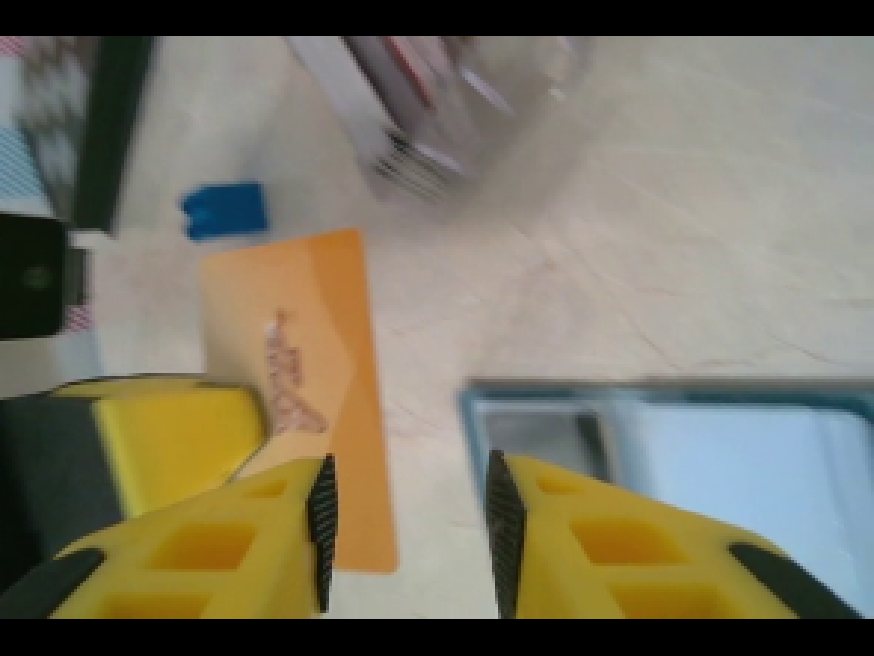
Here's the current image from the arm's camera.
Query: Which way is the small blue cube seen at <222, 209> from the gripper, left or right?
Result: In this image, the small blue cube seen at <222, 209> sits on the gripper's left.
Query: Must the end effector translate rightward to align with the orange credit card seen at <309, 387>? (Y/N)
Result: N
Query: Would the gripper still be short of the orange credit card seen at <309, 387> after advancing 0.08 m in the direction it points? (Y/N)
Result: N
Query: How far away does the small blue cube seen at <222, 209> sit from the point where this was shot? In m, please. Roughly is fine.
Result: The image puts the small blue cube seen at <222, 209> at a depth of 0.34 m.
